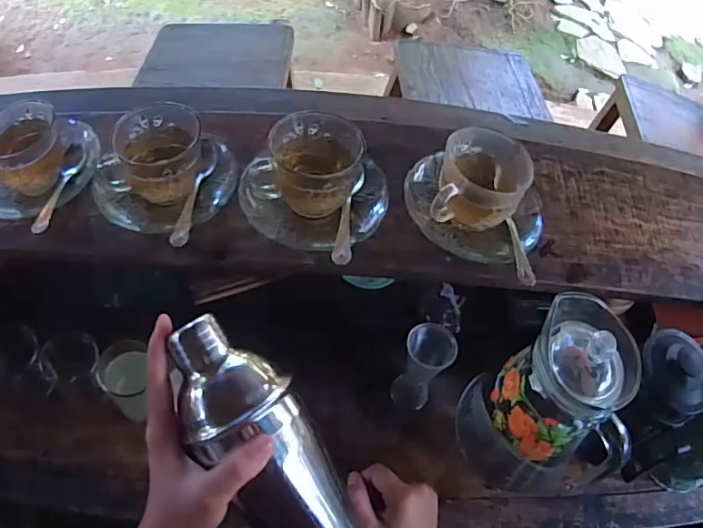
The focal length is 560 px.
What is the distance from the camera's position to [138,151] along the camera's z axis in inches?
19.28

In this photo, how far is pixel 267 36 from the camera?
1.14 metres

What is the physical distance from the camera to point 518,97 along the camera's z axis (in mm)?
1124

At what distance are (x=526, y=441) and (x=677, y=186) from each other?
40.1 cm

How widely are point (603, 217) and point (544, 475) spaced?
278mm

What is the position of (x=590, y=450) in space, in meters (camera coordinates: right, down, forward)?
(0.264, 0.193, 0.543)

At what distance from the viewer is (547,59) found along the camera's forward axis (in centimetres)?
268.5

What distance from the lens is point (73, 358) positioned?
539mm

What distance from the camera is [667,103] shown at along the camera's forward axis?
4.045 ft

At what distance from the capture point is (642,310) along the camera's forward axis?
2.258 feet

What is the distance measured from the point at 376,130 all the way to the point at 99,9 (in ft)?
11.06

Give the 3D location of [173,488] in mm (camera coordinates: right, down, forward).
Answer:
(-108, 138, 313)

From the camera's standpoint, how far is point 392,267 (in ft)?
1.64

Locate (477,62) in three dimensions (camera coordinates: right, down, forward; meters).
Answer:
(0.287, -0.446, 1.170)

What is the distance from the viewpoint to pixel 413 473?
52.7 cm

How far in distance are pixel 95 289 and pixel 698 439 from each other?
697 mm
